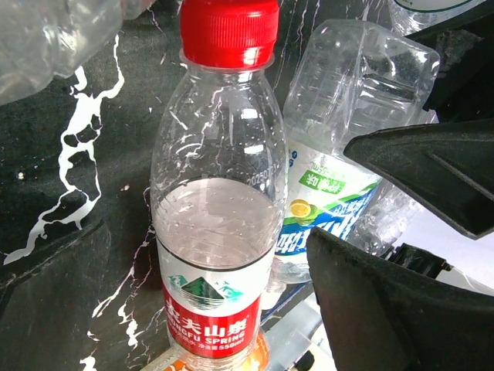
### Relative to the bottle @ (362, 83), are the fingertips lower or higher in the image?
In the image, the fingertips appear lower than the bottle @ (362, 83).

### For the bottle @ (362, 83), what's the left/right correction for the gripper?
Maybe 8.3 cm to the right.

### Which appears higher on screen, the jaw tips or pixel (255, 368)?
The jaw tips are higher in the 2D image.

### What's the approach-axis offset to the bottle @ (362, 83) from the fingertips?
Roughly 7.6 cm ahead of the tips.

